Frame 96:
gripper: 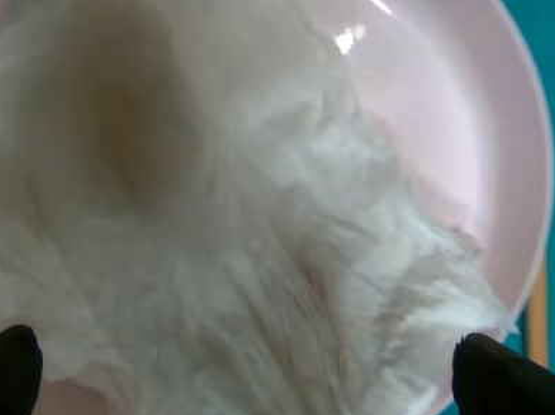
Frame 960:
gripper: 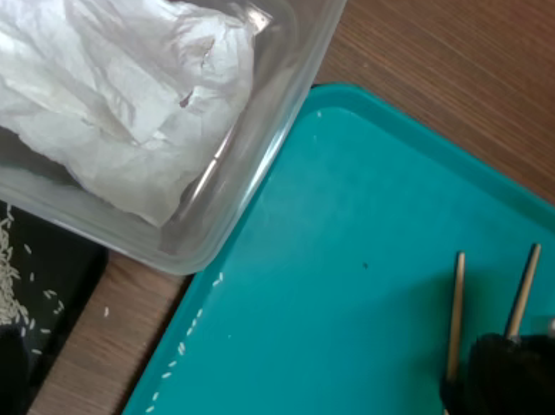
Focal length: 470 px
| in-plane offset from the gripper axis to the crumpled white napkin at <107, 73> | left by 8 centimetres / up by 2 centimetres |
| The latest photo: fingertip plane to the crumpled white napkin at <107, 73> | 18 centimetres |
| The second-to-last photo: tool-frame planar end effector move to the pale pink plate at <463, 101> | right by 7 centimetres / up by 3 centimetres |
